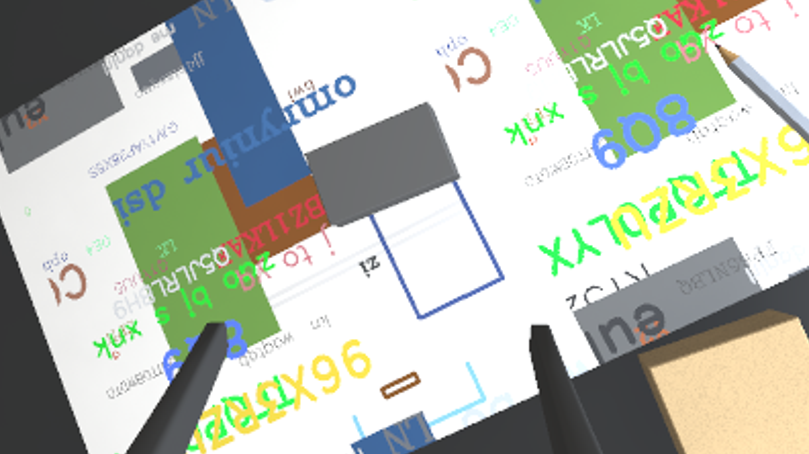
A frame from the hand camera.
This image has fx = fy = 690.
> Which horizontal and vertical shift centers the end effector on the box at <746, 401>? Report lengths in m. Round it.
Right 0.17m, down 0.14m
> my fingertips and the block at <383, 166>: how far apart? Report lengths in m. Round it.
0.25m
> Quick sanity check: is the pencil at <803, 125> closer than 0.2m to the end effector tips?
No
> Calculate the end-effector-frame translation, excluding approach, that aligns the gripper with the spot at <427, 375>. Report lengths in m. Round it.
Right 0.02m, down 0.17m
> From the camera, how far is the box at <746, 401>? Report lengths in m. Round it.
0.34m
